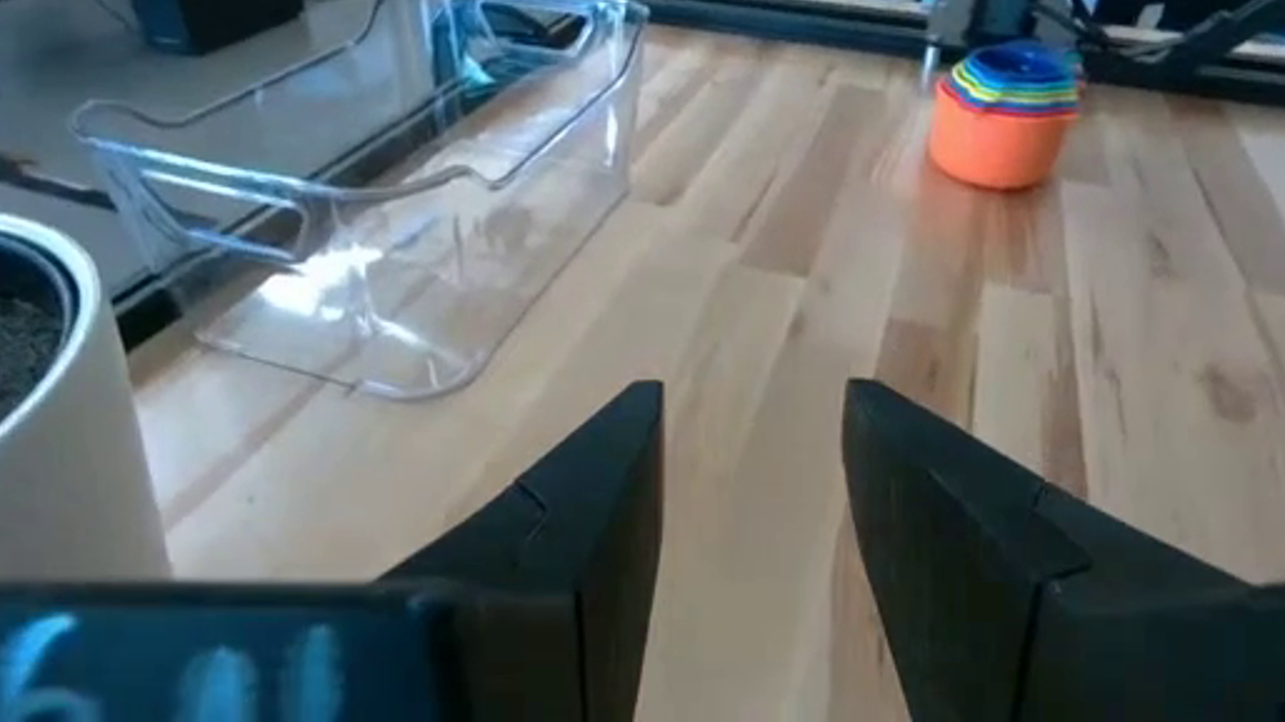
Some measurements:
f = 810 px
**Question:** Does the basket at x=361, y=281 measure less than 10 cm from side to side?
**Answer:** nope

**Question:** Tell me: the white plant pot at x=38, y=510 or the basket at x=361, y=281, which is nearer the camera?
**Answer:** Between the white plant pot at x=38, y=510 and the basket at x=361, y=281, the one closer to the camera is the white plant pot.

